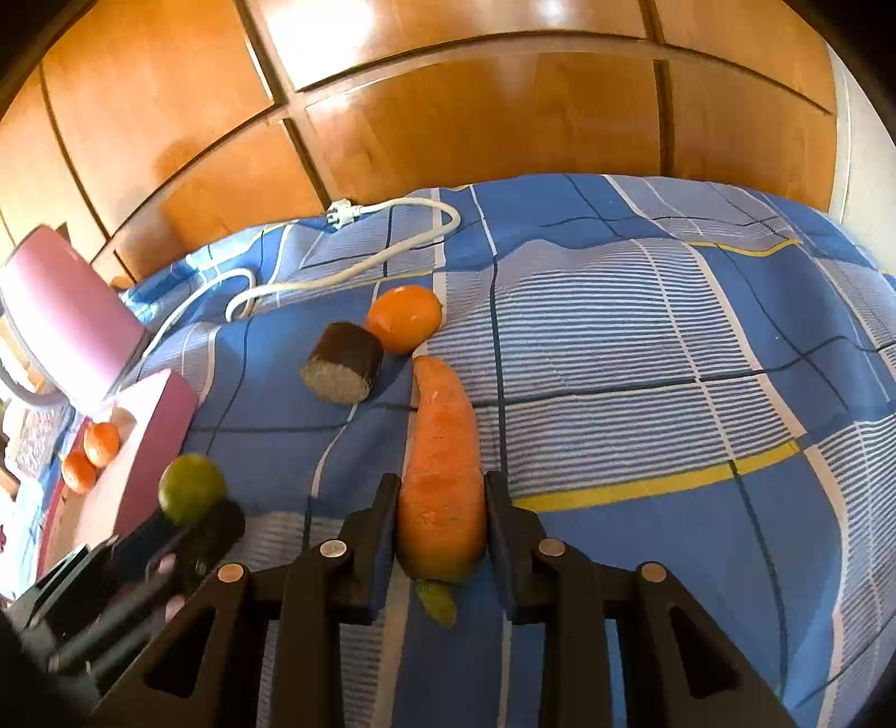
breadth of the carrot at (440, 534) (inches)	1.0
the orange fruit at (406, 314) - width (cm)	3.5
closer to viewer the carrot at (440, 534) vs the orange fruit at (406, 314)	carrot
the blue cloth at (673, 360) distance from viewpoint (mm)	134
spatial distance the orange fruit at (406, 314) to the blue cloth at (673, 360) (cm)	13.1
